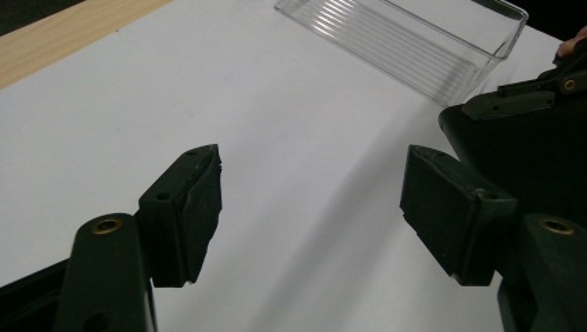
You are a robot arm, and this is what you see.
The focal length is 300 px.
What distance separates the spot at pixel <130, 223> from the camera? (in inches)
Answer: 2.8 in.
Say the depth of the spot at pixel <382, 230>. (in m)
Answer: 0.251 m.
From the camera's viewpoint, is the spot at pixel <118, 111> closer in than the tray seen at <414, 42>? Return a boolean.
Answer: True
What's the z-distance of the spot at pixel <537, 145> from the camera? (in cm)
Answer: 15.5 cm.
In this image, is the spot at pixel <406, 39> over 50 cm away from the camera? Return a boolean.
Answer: False
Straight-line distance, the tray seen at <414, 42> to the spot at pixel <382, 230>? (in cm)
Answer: 25.8 cm.
